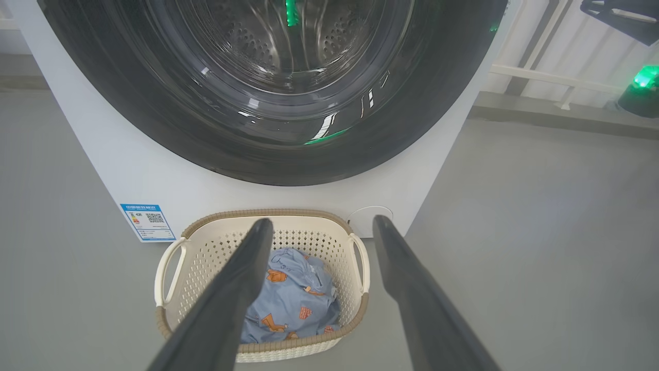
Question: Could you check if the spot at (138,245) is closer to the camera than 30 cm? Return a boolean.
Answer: False

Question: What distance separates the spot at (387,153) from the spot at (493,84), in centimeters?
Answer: 142.1 cm.

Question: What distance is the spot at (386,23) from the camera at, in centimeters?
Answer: 31.7 cm.

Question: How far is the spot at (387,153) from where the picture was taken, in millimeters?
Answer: 362 mm.

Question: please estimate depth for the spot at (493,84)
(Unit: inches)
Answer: 55.0 in.

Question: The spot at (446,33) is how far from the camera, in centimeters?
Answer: 27.7 cm.

